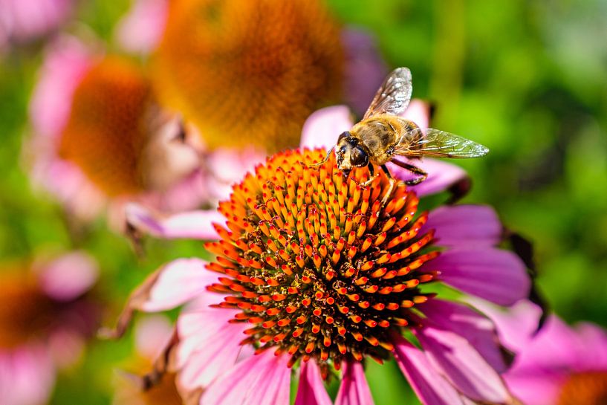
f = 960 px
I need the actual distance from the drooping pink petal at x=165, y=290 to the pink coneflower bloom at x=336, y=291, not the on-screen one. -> 2.6 cm
